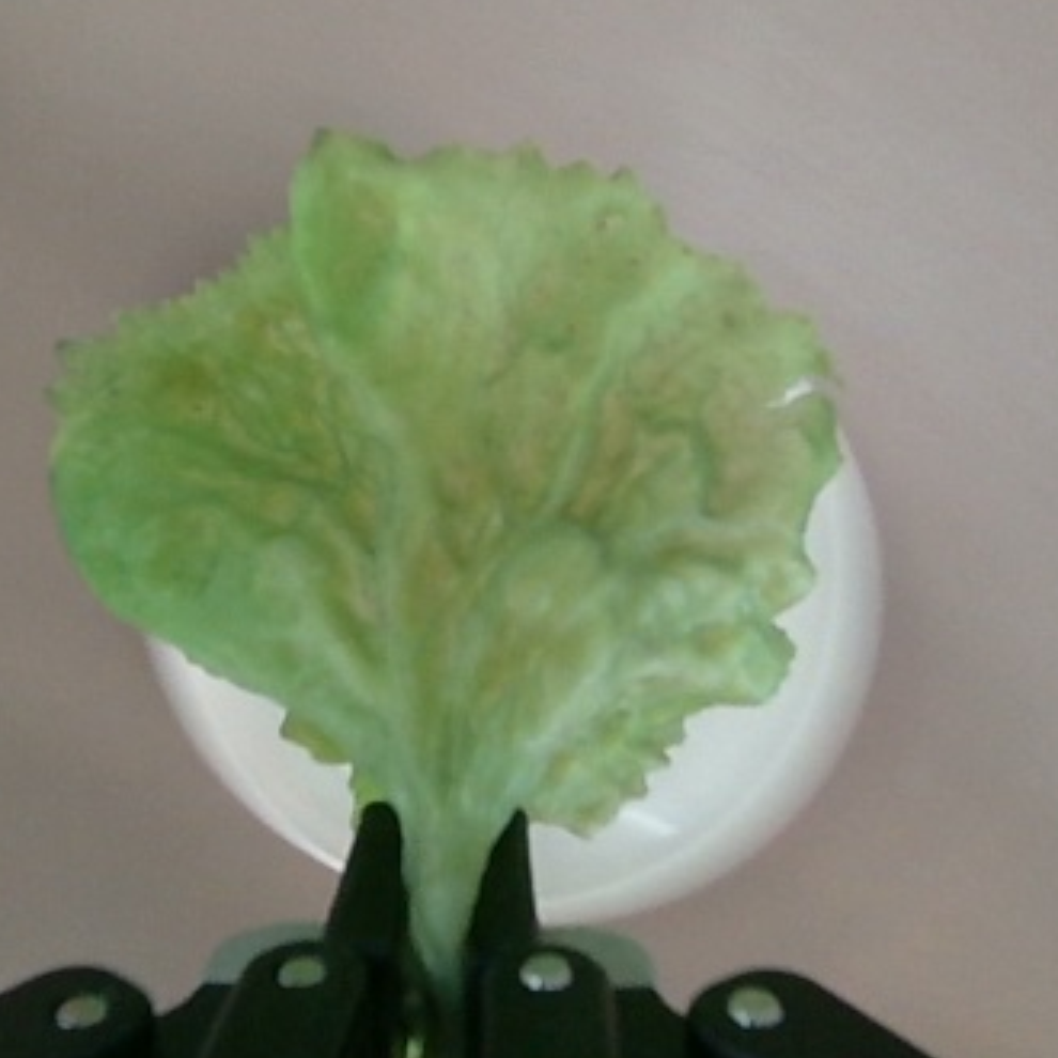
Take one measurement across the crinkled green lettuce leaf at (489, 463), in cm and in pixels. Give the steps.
Physical size ≈ 8.6 cm
Edges: (238, 685), (722, 259)
Apparent size = √((722 − 238)² + (685 − 259)²) = 645 px
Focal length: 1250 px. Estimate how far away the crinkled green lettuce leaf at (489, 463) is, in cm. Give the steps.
Depth = focal length × physical size ÷ apparent size = 1250 × 8.6 ÷ 645 = 16.7 cm
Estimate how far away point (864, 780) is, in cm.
37.0
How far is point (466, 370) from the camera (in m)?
0.162
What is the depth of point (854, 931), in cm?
37.6
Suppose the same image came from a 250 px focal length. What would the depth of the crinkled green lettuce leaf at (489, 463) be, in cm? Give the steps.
Depth = focal length × physical size ÷ apparent size = 250 × 8.6 ÷ 645 = 3.3 cm
